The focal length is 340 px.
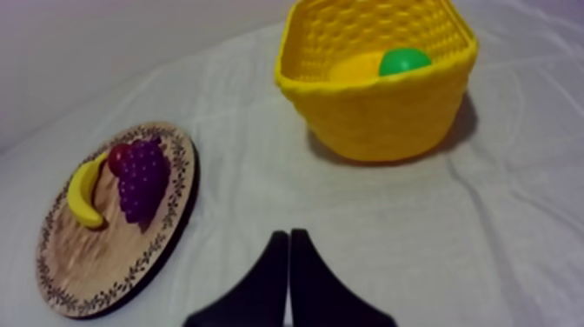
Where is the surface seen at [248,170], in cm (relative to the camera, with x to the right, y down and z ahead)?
(-5.7, 0.6, 36.6)

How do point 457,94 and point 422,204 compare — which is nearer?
point 457,94

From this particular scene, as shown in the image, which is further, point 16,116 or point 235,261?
point 16,116

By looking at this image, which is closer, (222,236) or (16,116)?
(222,236)

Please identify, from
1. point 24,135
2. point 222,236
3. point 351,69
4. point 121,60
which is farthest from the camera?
point 24,135

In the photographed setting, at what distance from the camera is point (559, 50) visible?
1.132ft

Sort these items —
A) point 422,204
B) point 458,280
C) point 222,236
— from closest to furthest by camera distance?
point 458,280
point 422,204
point 222,236

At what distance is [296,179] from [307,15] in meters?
0.199

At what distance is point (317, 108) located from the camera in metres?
0.269

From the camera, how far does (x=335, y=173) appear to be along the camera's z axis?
330 millimetres

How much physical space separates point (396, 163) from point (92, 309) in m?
0.353

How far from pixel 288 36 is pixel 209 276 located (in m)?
0.248

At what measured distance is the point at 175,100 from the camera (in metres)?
0.513

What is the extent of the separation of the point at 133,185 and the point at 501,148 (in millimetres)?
384

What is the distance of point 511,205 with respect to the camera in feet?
0.818

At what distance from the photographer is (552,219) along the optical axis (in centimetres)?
22.7

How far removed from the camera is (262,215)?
1.056 feet

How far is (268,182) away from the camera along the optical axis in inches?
13.64

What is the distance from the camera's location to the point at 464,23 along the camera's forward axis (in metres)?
0.260

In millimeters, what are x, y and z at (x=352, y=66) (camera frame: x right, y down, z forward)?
(67, -130, 429)

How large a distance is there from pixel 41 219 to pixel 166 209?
0.984 feet

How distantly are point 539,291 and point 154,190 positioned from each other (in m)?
0.384

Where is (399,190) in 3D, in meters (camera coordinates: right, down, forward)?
(0.088, 0.023, 0.297)
